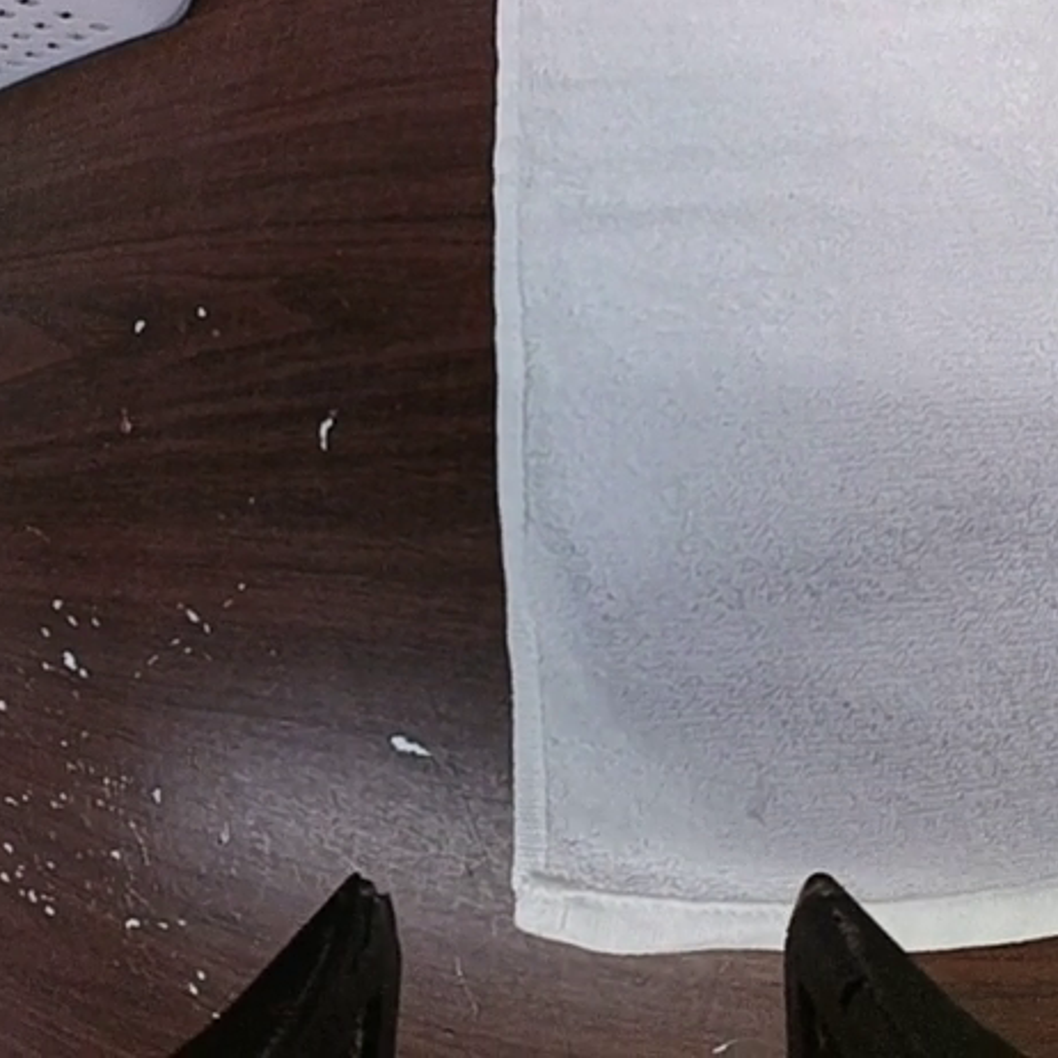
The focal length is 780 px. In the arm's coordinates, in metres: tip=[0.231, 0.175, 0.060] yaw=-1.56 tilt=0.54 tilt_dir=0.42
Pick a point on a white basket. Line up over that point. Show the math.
White basket: at (21, 26)
Going straight down, the gripper lands at: (645, 812)
Offset right in the picture ≈ -0.155 m
Offset up in the picture ≈ 0.192 m
Picture right, in the arm's axes = (cos(yaw), sin(yaw)) = (cos(-1.56), sin(-1.56)) = (0.011, -1.000)
Picture up, in the arm's axes = (-sin(yaw), cos(yaw)) = (1.000, 0.011)
Move = offset right × picture right + offset up × picture up = -0.155 × (0.011, -1.000) + 0.192 × (1.000, 0.011) = (0.190, 0.157) m
New position = tip + move = (0.231, 0.175) + (0.190, 0.157) = (0.421, 0.332) m
Length of the move = √(0.190² + 0.157²) = 0.246 m
Lined up already (within 0.02 m)? 0.246 ≥ 0.02, so no
